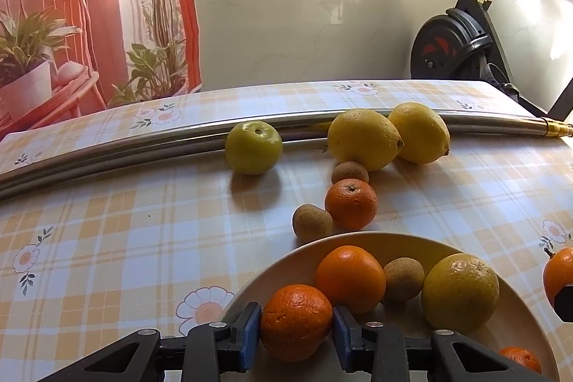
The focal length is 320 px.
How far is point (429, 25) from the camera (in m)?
1.074
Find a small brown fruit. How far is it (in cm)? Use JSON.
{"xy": [404, 274], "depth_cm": 17.6}
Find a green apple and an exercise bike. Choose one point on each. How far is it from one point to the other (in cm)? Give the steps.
Green apple: at (253, 144), depth ~ 24.5 cm
Exercise bike: at (457, 45), depth ~ 95.6 cm
Offset across the image ~ 91.9 cm
Depth offset = 95.6 - 24.5 = 71.1 cm
Straight-line distance = sqrt(offset across the image**2 + depth offset**2) = sqrt(91.9**2 + 71.1**2) = 116.2 cm
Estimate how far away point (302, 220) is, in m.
0.213
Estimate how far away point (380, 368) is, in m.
0.076
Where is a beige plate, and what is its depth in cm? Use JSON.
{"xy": [318, 377], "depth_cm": 15.9}
